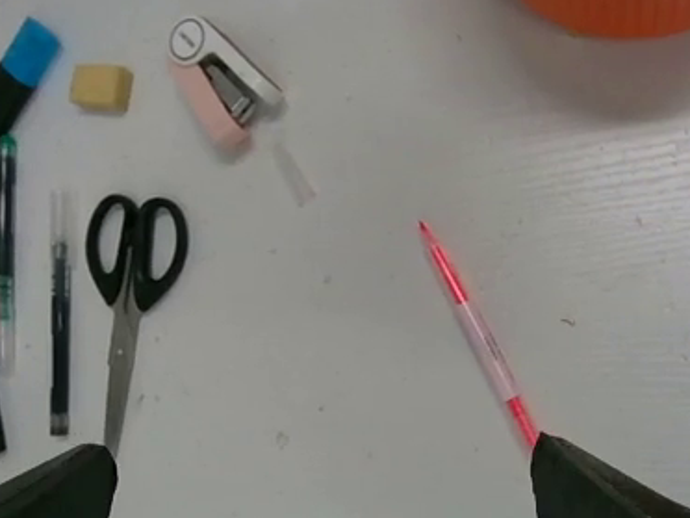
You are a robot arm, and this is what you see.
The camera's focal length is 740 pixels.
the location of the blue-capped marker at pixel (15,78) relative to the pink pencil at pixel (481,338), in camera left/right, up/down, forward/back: 256 mm left, 156 mm up and 90 mm forward
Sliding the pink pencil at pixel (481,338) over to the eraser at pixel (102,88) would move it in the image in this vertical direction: up.
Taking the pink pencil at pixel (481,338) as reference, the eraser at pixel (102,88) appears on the left side in the photo.
